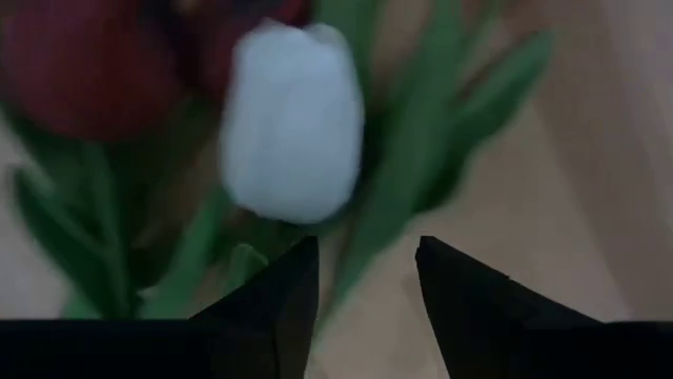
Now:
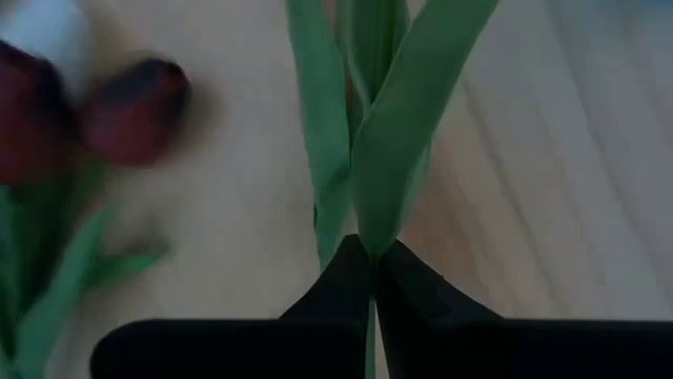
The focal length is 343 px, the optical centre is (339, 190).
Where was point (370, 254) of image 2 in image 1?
on the gripper
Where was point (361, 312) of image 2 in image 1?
on the gripper
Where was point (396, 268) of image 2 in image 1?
on the gripper
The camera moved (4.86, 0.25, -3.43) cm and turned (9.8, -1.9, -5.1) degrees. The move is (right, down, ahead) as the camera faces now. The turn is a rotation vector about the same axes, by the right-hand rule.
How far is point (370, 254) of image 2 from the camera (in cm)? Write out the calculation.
Match in image 1: it moves with the camera, so can't triangulate
Depth ≈ 8.9 cm
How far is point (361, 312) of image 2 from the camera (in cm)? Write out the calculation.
Match in image 1: it moves with the camera, so can't triangulate
Depth ≈ 6.1 cm
